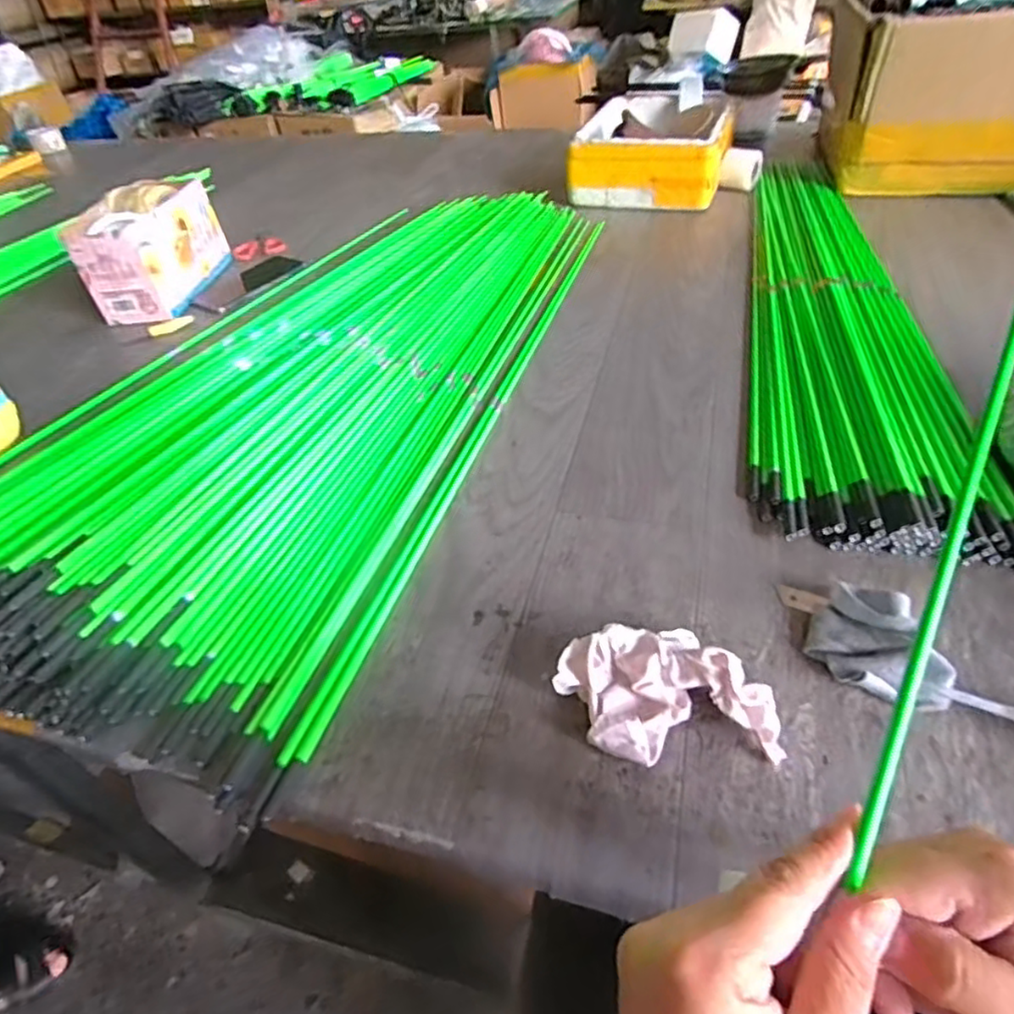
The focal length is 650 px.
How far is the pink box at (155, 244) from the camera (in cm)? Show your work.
Edges: (81, 280), (219, 221)
Actual size ~ 21.7 cm
Size in pixels = sqrt((219 - 81)**2 + (280 - 221)**2) = 150 px
Depth = focal length * actual size / size in pixels = 650 * 21.7 / 150 = 94.0 cm
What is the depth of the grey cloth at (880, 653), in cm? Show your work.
Edges: (810, 617), (956, 680)
Actual size ~ 10.4 cm
Size in pixels = sqrt((956 - 810)**2 + (680 - 617)**2) = 159 px
Depth = focal length * actual size / size in pixels = 650 * 10.4 / 159 = 42.5 cm
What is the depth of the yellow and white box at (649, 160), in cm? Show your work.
Edges: (567, 148), (730, 148)
Actual size ~ 27.6 cm
Size in pixels = 730 - 567 = 163 px
Depth = focal length * actual size / size in pixels = 650 * 27.6 / 163 = 110.1 cm
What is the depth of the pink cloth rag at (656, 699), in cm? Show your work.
Edges: (554, 690), (771, 687)
Actual size ~ 13.4 cm
Size in pixels = sqrt((771 - 554)**2 + (690 - 687)**2) = 217 px
Depth = focal length * actual size / size in pixels = 650 * 13.4 / 217 = 40.1 cm
